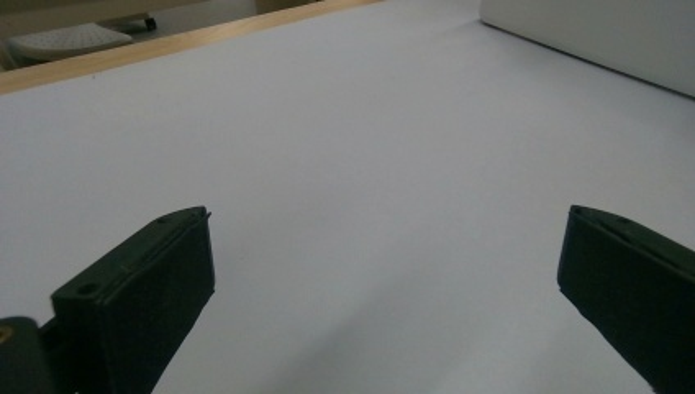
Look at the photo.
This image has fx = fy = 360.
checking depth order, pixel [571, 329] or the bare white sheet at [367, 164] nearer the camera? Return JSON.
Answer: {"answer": "pixel [571, 329]"}
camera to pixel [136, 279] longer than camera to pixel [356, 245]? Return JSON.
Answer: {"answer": false}
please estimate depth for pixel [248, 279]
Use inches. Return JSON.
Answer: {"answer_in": 6.7}
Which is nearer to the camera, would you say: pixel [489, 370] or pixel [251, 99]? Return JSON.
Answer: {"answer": "pixel [489, 370]"}
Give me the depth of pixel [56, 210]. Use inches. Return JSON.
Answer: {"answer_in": 7.7}
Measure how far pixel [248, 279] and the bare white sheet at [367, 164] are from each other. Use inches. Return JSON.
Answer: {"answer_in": 4.2}
